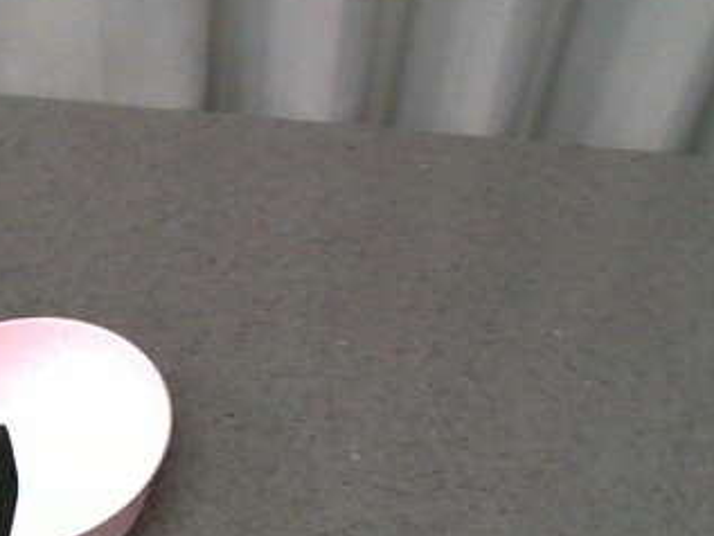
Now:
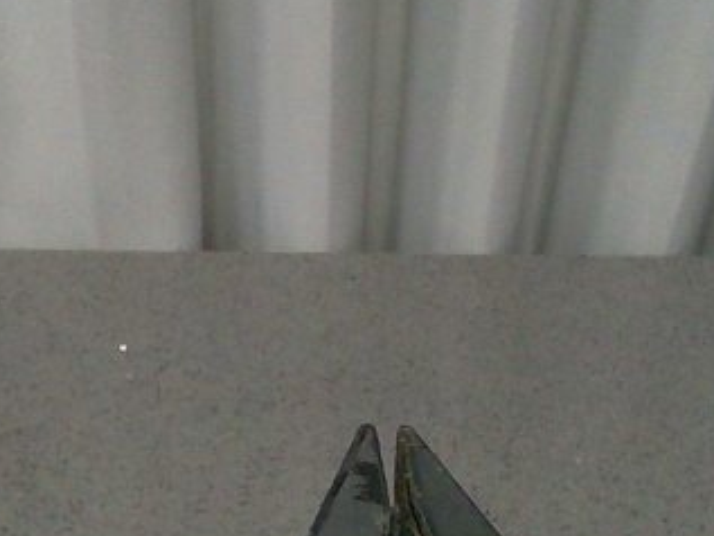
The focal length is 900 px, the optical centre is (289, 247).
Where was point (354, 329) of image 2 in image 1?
[351, 197]
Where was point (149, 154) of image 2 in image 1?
[159, 8]
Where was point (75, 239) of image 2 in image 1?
[78, 91]
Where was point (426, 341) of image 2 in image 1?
[420, 213]
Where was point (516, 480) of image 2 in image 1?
[498, 346]
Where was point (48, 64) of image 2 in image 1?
out of view
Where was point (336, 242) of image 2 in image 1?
[338, 114]
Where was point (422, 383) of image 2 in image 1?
[414, 252]
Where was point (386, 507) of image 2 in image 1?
on the gripper
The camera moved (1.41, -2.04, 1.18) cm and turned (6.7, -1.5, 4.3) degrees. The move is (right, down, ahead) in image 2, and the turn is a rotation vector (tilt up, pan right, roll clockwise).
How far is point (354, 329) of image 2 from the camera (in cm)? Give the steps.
In image 1: (351, 197)
Lens distortion: small
With the camera's turn undone = (351, 197) rotated by (-6.7, 1.5, -4.3) degrees = (375, 297)
Disparity in y = 297 - 329 = -32 px
Pixels from centre = 297 - 247 = 50 px
Depth = (focal length × move down - pixels from centre × move ahead) / disparity = (900 × (-2.04) - 50 × 1.18) / (-32) = (-1836 - 59) / (-32) = -1895 / (-32) = 59.2 cm
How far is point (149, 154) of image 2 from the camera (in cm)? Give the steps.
In image 1: (159, 8)
Lens distortion: small
With the camera's turn undone = (159, 8) rotated by (-6.7, 1.5, -4.3) degrees = (172, 127)
Disparity in y = 127 - 154 = -27 px
Pixels from centre = 127 - 247 = -120 px
Depth = (focal length × move down - pixels from centre × move ahead) / disparity = (900 × (-2.04) - (-120) × 1.18) / (-27) = (-1836 - (-141.6)) / (-27) = -1694.4 / (-27) = 62.8 cm
